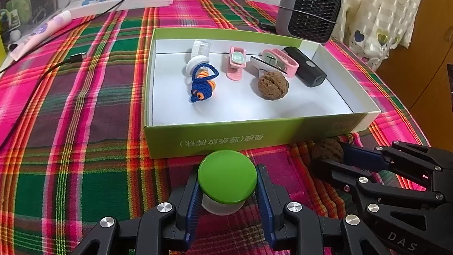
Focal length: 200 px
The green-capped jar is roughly 32 millimeters across.
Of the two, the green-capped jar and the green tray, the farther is the green tray.
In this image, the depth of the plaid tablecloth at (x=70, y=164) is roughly 110 millimeters.
